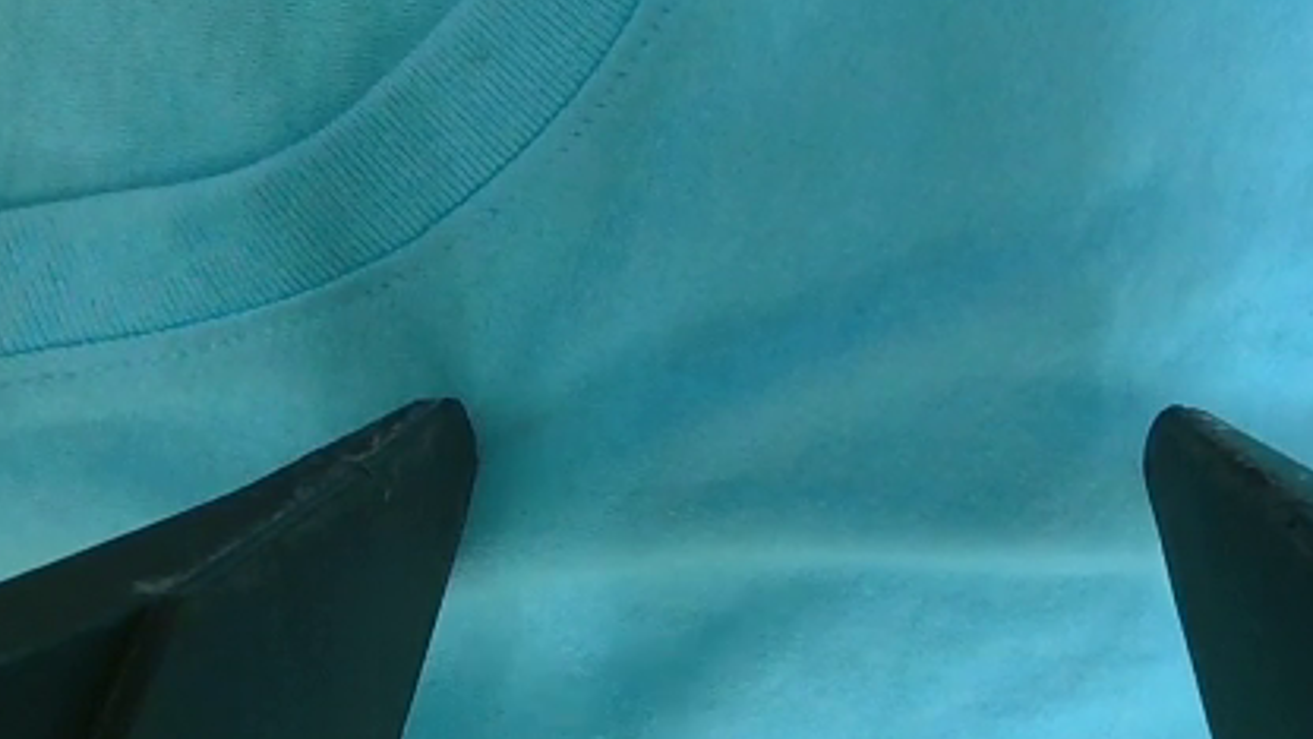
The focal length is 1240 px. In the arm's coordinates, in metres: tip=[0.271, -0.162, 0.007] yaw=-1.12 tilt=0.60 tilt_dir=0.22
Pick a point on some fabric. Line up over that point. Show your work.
Fabric: at (825, 17)
Where the gripper would land: (797, 449)
Offset right in the picture ≈ 0.002 m
Offset up in the picture ≈ 0.051 m
Picture right, in the arm's axes = (cos(yaw), sin(yaw)) = (cos(-1.12), sin(-1.12)) = (0.436, -0.900)
Picture up, in the arm's axes = (-sin(yaw), cos(yaw)) = (0.900, 0.436)
Move = offset right × picture right + offset up × picture up = 0.002 × (0.436, -0.900) + 0.051 × (0.900, 0.436) = (0.047, 0.020) m
Goal = tip + move = (0.271, -0.162) + (0.047, 0.020) = (0.318, -0.142) m
Length of the move = √(0.047² + 0.020²) = 0.051 m
Lined up already (within 0.02 m)? 0.051 ≥ 0.02, so no
